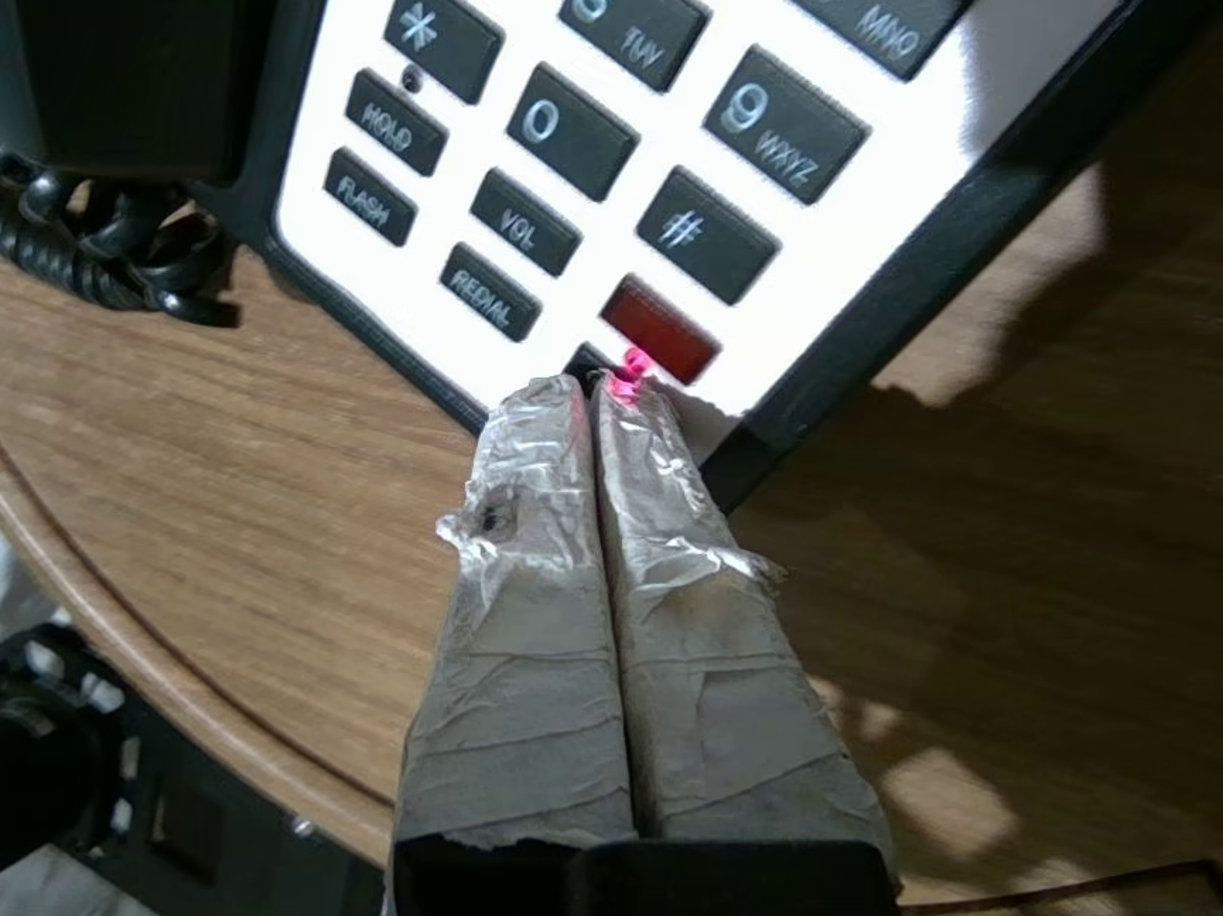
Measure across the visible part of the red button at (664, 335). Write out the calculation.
Actual size ≈ 1.4 cm
Edge pixels: (614, 296), (706, 368)
Size in the image = √((706 - 614)² + (368 - 296)²) = 117 px
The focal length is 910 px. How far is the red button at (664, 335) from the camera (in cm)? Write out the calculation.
Depth = focal length × actual size / size in the image = 910 × 1.4 / 117 = 10.9 cm
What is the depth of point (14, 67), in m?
0.11
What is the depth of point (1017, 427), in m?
0.13
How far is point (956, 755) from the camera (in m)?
0.15
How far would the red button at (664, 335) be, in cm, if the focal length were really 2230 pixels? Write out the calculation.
Depth = focal length × actual size / size in the image = 2230 × 1.4 / 117 = 26.7 cm
